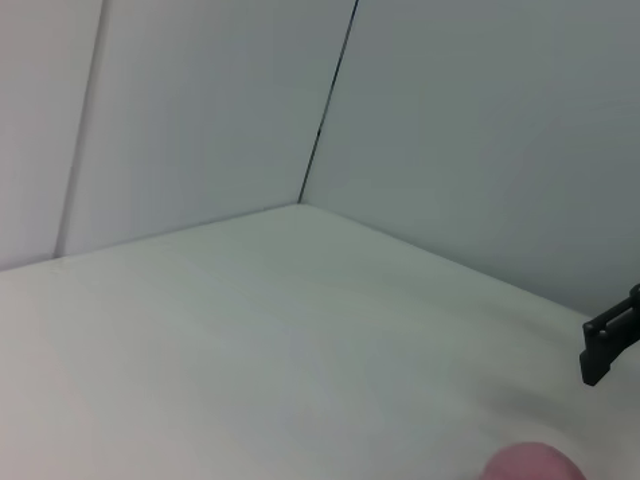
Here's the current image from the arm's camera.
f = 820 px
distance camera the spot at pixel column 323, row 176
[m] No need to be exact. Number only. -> 0.93
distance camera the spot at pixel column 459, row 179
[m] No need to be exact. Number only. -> 0.88
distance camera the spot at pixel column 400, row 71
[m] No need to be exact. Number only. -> 0.88
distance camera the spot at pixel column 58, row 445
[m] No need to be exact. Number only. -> 0.39
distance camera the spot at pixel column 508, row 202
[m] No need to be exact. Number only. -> 0.86
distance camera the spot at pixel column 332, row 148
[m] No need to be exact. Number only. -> 0.92
